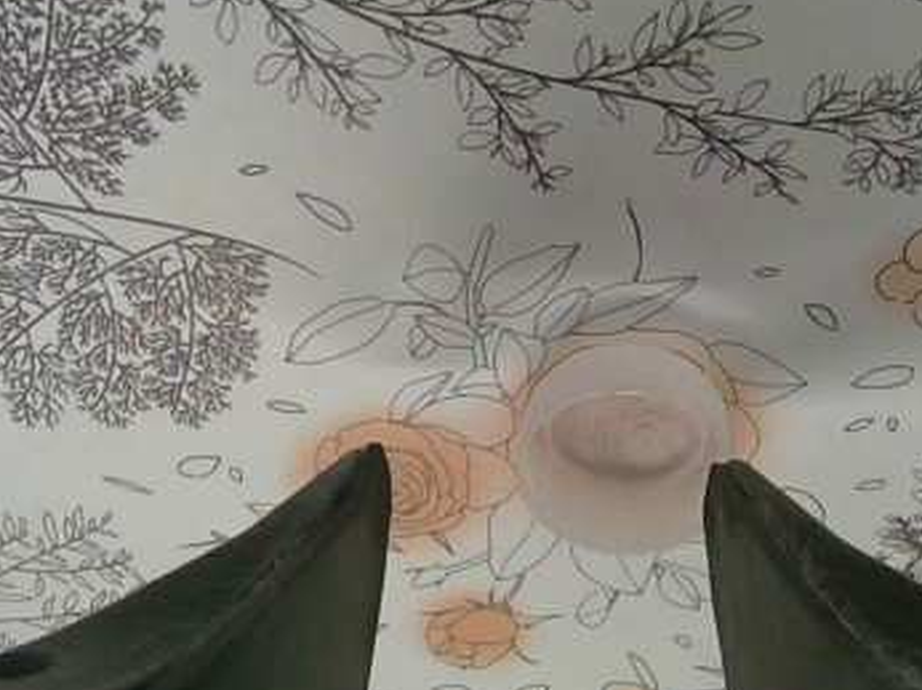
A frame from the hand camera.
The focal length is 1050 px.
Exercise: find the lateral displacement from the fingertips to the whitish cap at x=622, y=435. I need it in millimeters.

Right: 12 millimeters

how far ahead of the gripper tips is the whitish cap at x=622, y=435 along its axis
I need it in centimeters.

1.5 centimeters

